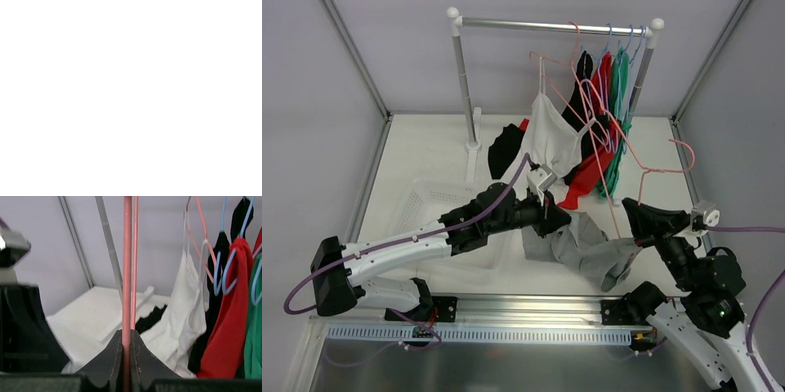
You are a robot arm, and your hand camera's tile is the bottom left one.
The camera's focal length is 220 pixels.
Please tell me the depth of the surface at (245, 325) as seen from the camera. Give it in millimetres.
333 mm
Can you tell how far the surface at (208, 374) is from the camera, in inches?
17.9 in
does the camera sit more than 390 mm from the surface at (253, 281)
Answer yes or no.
no
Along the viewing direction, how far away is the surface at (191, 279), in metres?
0.508 m
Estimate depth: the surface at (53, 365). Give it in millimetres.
243 mm
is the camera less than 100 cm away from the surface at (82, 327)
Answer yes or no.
yes
